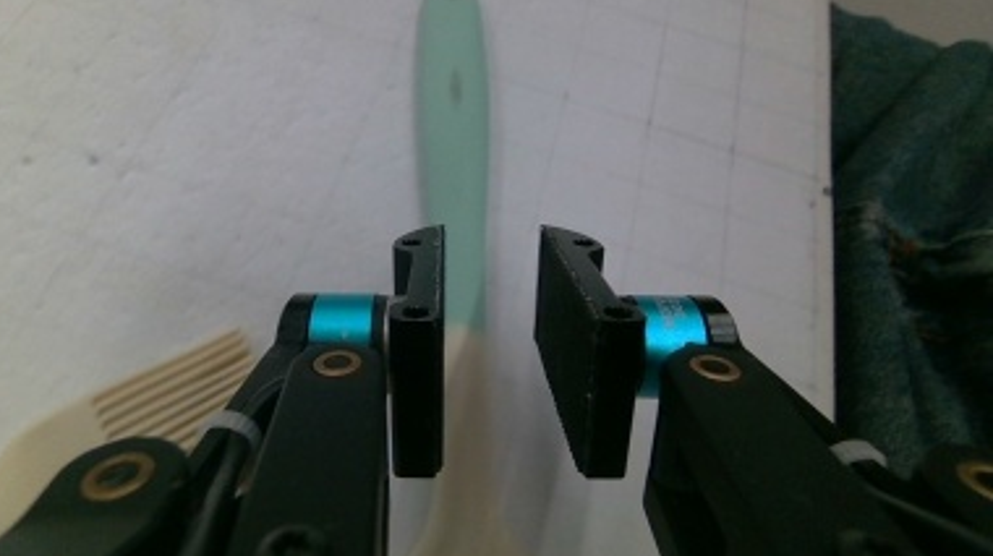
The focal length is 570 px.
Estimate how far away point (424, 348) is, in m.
0.07
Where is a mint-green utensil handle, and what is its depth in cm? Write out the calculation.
Location: (453, 77)
Edge pixels: (422, 150), (487, 150)
Apparent size = 487 - 422 = 65 px
Real size ≈ 1.7 cm
Depth = focal length · real size / apparent size = 570 · 1.7 / 65 = 14.9 cm
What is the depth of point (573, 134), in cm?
15.1
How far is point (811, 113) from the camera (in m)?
0.16
